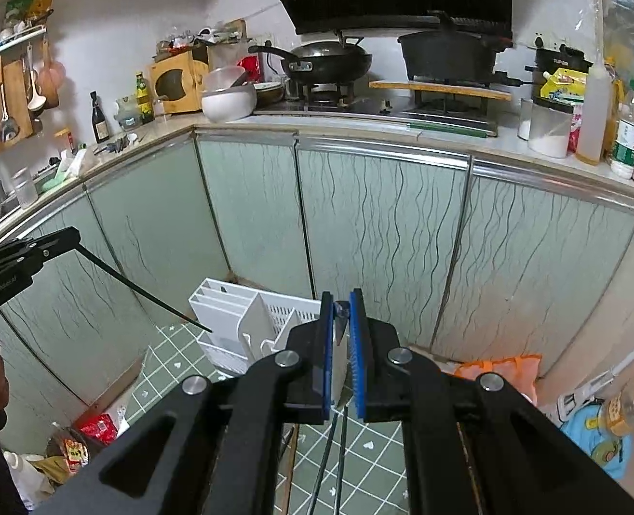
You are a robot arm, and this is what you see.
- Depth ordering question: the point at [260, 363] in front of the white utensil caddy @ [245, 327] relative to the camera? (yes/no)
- Yes
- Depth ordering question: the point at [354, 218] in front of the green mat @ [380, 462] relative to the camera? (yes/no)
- No
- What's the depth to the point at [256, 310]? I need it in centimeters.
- 44.4cm
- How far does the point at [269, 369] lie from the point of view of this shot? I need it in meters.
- 0.079m
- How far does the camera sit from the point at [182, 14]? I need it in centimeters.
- 108.1cm
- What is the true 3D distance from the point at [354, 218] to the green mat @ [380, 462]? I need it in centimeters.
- 59.7cm
